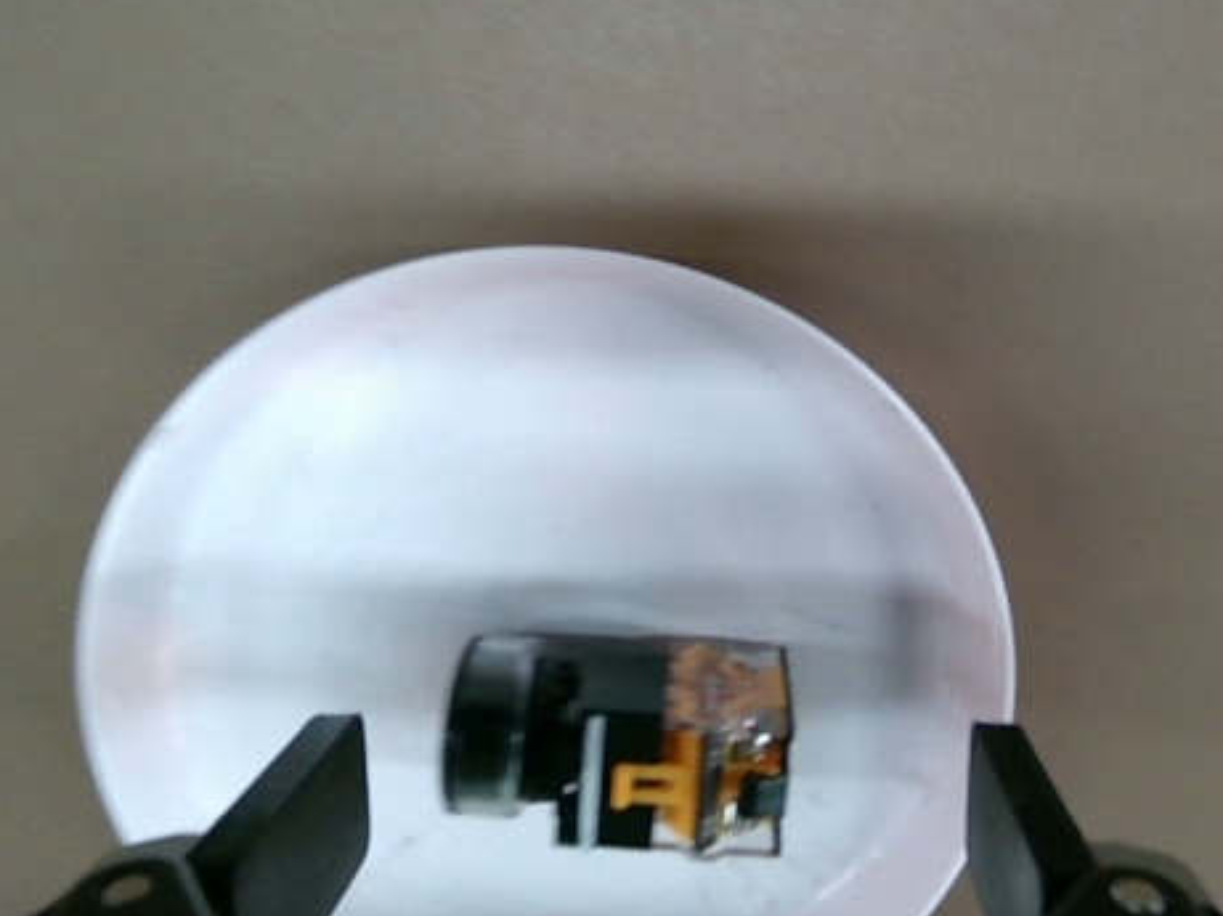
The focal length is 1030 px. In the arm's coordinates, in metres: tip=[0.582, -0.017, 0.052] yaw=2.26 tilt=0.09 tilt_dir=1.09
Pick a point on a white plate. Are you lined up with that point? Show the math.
White plate: pixel (534, 436)
Spot straight below the gripper: (681, 609)
Error right in the picture ≈ -0.029 m
Error up in the picture ≈ 0.038 m
Picture right, in the arm's axes = (cos(yaw), sin(yaw)) = (cos(2.26), sin(2.26)) = (-0.636, 0.772)
Picture up, in the arm's axes = (-sin(yaw), cos(yaw)) = (-0.772, -0.636)
Move = error right × picture right + error up × picture up = -0.029 × (-0.636, 0.772) + 0.038 × (-0.772, -0.636) = (-0.011, -0.047) m
Target = tip + move = (0.582, -0.017) + (-0.011, -0.047) = (0.571, -0.064) m
Length of the move = √((-0.011)² + (-0.047)²) = 0.048 m
Lined up (within 0.02 m)? 0.048 ≥ 0.02, so no
